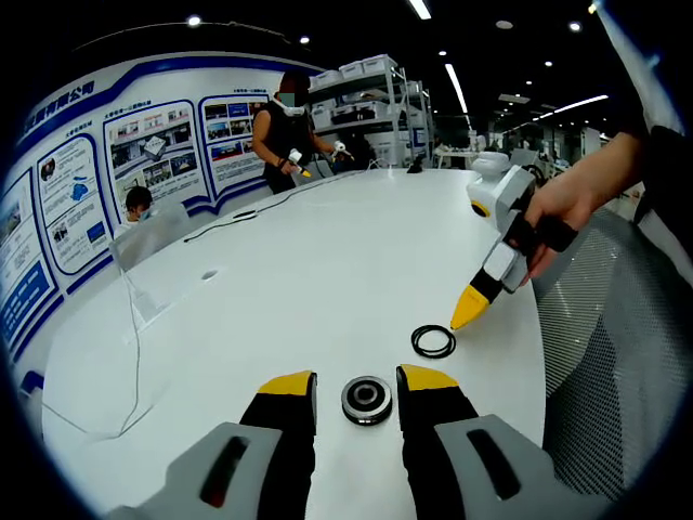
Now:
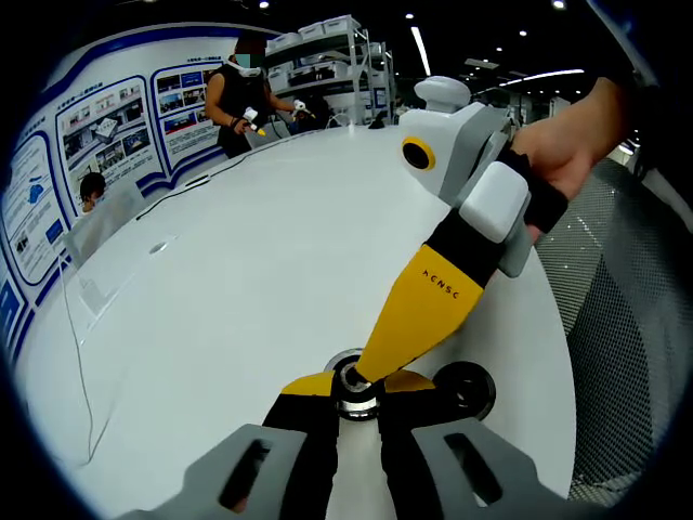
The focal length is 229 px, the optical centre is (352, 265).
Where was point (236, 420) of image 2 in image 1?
hidden
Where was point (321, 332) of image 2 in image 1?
[348, 361]
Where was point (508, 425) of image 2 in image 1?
hidden
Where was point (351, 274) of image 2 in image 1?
[377, 319]
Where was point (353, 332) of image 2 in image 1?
[373, 363]
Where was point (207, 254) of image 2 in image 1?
[257, 288]
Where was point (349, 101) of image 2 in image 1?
[389, 140]
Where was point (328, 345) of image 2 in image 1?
[353, 371]
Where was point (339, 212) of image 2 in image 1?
[373, 264]
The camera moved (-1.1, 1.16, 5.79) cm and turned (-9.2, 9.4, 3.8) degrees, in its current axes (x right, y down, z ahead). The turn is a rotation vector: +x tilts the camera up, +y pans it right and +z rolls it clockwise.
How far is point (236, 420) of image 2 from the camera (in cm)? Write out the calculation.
Match in image 1: hidden, so can't triangulate
Depth by eye ≈ 11.5 cm
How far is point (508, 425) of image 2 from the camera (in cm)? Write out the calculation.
Match in image 1: hidden, so can't triangulate
Depth by eye ≈ 9.4 cm
